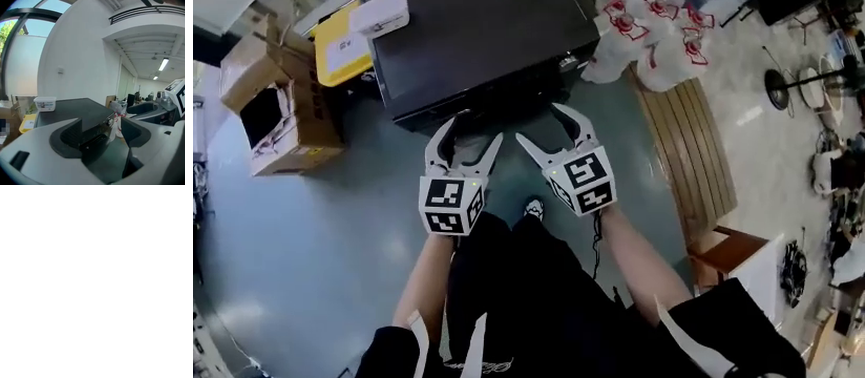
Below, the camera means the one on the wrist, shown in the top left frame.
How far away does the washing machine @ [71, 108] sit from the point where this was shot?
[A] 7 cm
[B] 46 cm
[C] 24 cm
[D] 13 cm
B
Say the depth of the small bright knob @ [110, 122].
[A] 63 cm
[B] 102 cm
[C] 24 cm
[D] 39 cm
D
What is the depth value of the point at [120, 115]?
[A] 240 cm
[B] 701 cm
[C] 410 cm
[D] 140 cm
D
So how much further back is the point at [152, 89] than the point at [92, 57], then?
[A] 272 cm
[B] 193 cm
B
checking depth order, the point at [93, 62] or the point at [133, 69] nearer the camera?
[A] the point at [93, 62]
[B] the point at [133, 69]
A
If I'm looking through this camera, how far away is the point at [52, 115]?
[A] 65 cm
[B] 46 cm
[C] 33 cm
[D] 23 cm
C
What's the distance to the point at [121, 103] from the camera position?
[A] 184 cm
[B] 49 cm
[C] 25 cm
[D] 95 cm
A
